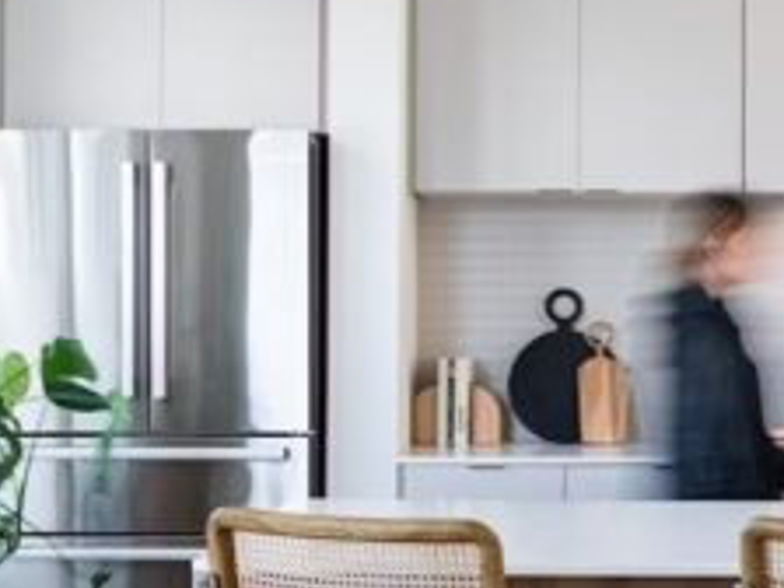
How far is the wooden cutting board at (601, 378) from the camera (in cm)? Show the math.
Opposite edges: (602, 324), (606, 448)
Physical size ≈ 36.9 cm
Size in the image = √((606 - 602)² + (448 - 324)²) = 124 px
Focal length ≈ 1800 px
Depth = focal length · physical size / size in the image = 1800 · 36.9 / 124 = 535.6 cm
